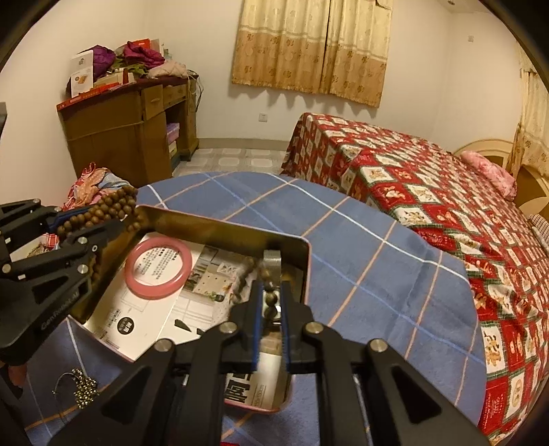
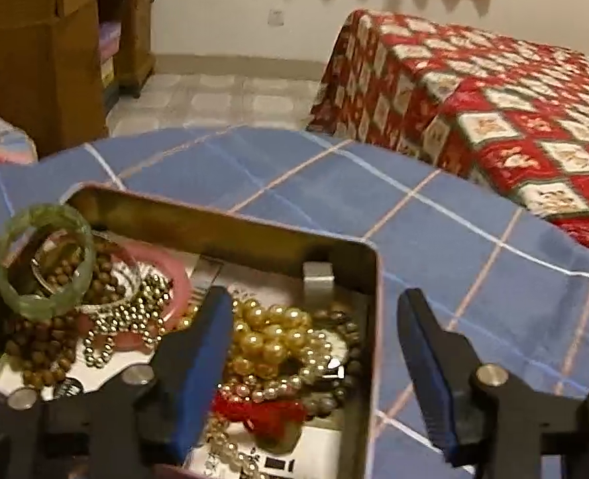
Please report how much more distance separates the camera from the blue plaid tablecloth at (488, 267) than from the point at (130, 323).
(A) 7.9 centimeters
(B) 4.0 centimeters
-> A
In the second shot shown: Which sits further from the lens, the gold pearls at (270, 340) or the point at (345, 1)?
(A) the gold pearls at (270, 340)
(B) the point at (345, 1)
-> B
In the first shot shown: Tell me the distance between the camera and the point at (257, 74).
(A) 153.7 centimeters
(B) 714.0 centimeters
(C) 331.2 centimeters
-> A
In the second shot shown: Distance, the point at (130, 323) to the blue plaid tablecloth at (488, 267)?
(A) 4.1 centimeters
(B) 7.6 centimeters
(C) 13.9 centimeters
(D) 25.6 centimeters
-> D
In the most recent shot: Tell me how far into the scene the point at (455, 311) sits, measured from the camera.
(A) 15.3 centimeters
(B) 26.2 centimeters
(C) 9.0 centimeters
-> B
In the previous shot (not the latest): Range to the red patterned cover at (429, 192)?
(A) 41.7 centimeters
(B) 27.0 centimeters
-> A
